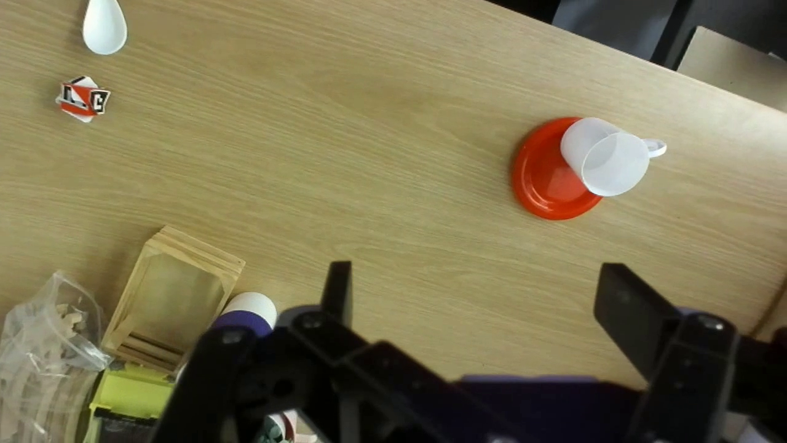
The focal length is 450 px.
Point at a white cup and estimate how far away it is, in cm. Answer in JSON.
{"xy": [605, 156], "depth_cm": 51.2}
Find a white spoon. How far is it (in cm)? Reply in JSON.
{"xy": [104, 29], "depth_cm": 49.7}
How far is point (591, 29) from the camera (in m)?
0.754
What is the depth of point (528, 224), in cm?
62.0
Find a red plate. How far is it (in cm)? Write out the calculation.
Pixel: (546, 185)
Edge pixels: (538, 126), (563, 220)
Span in the image = sqrt((563 - 538)^2 + (220 - 126)^2) = 97 px
True span: about 13.0 cm
Depth = focal length * true span / span in the image = 450 * 13.0 / 97 = 60.3 cm
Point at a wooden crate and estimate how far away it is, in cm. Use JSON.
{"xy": [195, 247], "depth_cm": 57.1}
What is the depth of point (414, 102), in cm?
55.6
